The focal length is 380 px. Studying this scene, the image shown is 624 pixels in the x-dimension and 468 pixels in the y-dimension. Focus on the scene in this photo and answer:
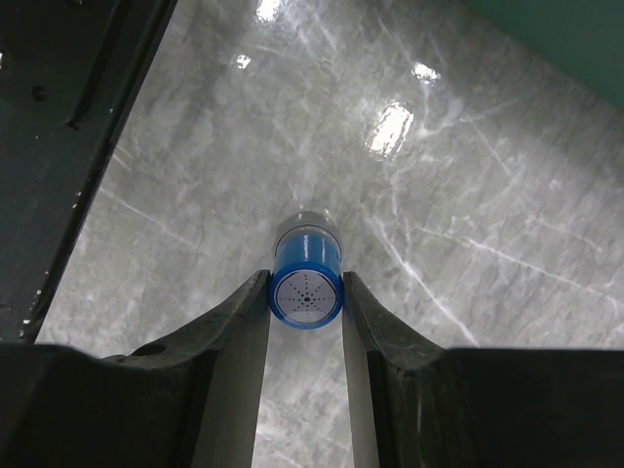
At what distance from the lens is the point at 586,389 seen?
34 mm

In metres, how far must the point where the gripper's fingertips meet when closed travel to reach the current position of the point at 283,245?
0.02

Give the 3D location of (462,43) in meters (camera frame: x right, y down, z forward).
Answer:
(0.061, -0.081, 0.163)

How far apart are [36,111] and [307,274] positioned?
0.14 meters

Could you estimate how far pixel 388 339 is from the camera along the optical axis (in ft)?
0.28

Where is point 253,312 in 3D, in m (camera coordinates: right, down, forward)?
(-0.018, 0.023, 0.107)

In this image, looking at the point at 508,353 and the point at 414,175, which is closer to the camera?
the point at 508,353

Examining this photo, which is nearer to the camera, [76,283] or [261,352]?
[261,352]

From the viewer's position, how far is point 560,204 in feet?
0.61

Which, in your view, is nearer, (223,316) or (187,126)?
(223,316)

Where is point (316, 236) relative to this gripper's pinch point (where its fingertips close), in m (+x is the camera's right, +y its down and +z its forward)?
(0.004, -0.017, 0.004)

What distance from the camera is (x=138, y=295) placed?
0.20 meters

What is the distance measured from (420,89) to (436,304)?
4.27 inches

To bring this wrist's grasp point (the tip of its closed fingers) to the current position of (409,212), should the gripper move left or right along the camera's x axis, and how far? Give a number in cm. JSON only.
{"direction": "right", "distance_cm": 4.9}

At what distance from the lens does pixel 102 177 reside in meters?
0.18

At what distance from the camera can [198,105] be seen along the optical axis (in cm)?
17.0

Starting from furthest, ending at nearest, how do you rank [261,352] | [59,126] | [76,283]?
1. [76,283]
2. [59,126]
3. [261,352]

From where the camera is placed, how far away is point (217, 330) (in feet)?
0.28

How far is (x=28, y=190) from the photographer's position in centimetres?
17.8

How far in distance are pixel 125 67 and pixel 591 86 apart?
0.20 metres

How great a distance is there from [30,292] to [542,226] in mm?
262

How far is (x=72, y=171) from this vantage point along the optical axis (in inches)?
6.93

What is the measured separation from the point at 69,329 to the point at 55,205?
0.07 metres

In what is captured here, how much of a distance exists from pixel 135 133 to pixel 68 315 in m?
0.11

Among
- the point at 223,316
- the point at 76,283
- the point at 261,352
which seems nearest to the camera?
the point at 261,352

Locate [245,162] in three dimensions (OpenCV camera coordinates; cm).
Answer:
(-3.4, -3.2, 17.8)

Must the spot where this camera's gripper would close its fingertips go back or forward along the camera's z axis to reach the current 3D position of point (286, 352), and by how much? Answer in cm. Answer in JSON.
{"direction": "back", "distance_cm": 6.3}
